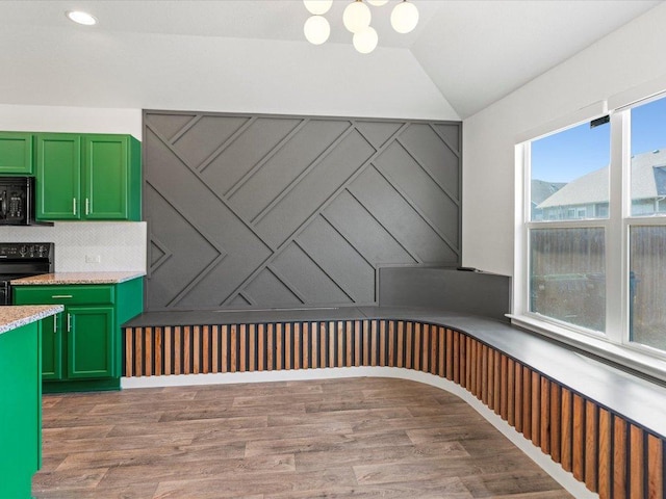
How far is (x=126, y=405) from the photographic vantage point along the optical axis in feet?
9.89

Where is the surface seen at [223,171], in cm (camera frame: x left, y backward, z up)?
(108, -396, 78)

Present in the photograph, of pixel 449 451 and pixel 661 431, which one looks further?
pixel 449 451

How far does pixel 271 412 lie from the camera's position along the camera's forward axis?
291 centimetres

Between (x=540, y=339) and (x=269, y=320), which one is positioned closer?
(x=540, y=339)

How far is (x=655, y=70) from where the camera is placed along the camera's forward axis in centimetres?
206

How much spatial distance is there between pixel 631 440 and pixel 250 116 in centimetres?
374

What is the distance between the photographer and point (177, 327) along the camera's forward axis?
3387mm

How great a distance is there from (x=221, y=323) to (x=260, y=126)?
1970mm

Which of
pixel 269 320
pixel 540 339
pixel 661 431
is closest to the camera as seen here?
pixel 661 431

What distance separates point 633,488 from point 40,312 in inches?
103

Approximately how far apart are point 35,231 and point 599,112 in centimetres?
461

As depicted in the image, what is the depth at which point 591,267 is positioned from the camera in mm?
2621

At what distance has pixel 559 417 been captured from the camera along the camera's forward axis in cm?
205

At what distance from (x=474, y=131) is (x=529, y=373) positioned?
2.58m

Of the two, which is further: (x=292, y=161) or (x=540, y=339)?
(x=292, y=161)

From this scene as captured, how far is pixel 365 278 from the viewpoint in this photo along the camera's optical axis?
4.21 m

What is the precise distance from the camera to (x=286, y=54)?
338 centimetres

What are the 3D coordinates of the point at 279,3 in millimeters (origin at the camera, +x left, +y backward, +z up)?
(364, -2730, 1674)

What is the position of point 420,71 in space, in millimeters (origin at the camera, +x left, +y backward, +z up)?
(-799, -3646, 1621)

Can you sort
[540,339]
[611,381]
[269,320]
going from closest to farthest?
1. [611,381]
2. [540,339]
3. [269,320]

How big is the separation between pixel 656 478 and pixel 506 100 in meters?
2.89

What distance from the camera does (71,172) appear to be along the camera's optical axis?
11.4 feet
